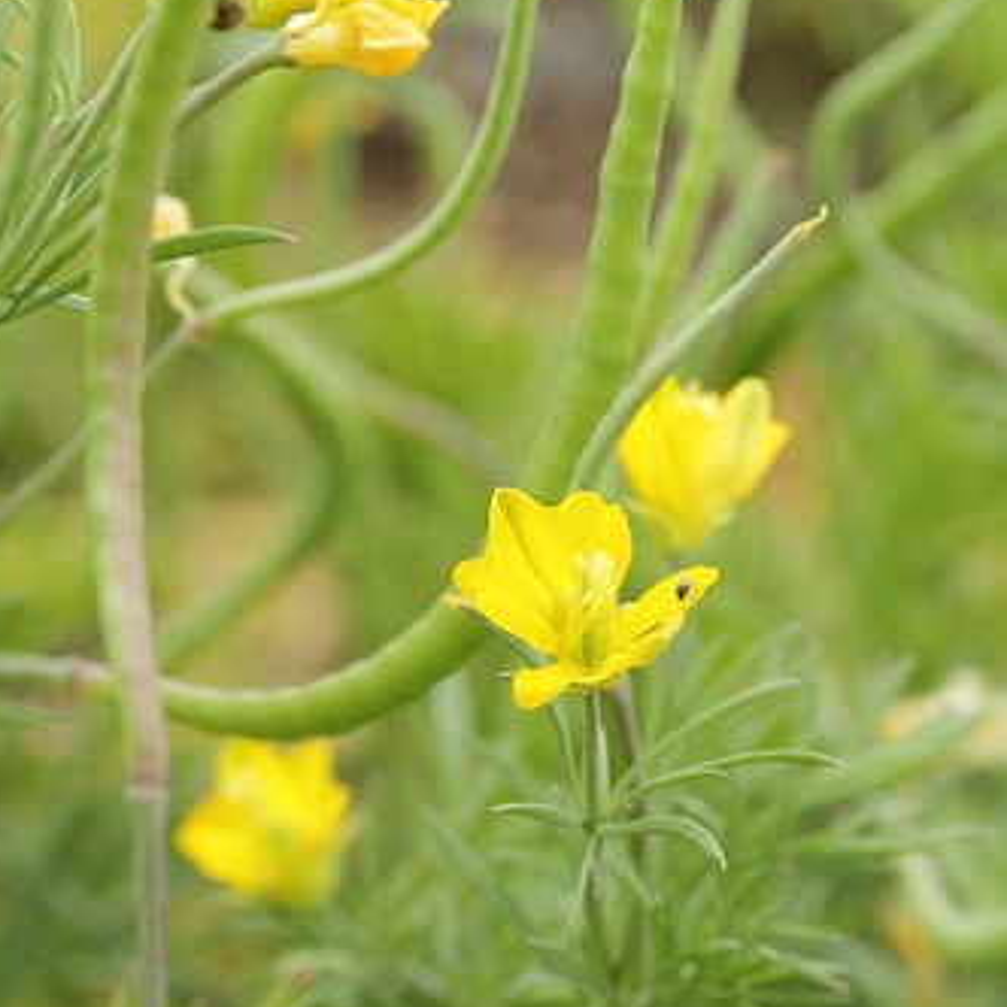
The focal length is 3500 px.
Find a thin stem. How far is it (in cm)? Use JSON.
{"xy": [683, 350], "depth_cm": 27.4}
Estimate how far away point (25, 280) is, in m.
0.278
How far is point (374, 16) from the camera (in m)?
0.267
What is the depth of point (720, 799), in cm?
33.2
